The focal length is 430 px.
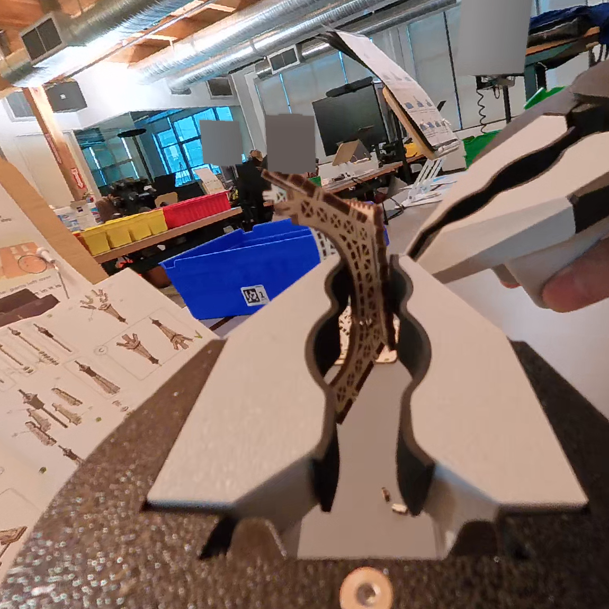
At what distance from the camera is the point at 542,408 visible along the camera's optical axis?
7.4 centimetres

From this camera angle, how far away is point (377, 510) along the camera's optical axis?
0.237 metres

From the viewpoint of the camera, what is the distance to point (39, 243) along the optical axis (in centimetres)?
47.9

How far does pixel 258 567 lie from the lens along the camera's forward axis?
2.14 inches

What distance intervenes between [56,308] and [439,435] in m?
0.411

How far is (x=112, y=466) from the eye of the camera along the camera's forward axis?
0.075 metres

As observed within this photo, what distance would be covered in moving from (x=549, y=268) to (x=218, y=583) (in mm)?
157

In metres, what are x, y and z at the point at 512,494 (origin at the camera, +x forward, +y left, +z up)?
(0.061, -0.032, -0.029)

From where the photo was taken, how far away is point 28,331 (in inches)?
15.22

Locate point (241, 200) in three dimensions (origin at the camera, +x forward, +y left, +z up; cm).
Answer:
(395.1, 51.6, 92.2)

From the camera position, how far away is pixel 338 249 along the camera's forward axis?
0.406ft

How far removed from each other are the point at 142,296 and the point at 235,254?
0.191m

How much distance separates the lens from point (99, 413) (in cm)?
35.0

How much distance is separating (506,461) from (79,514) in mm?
66

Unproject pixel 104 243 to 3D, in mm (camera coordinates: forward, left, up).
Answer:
(1959, 815, 256)

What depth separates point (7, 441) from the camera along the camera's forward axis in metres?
0.332
